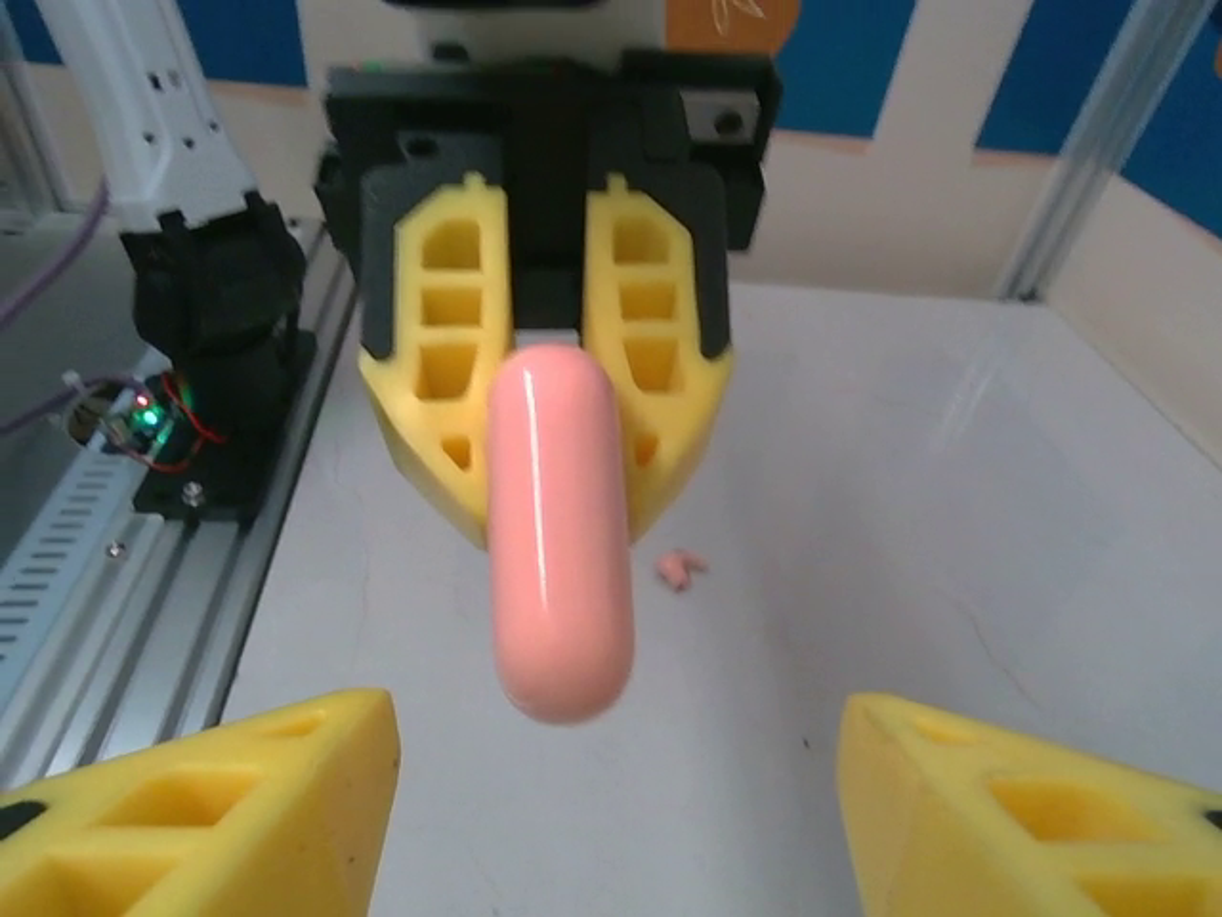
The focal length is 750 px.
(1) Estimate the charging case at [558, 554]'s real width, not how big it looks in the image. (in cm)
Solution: 2.0 centimeters.
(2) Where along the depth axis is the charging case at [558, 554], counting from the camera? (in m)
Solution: 0.101 meters.
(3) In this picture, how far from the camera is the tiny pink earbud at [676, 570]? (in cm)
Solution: 43.8 centimeters.
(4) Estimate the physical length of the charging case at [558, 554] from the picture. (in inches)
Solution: 2.2 inches.
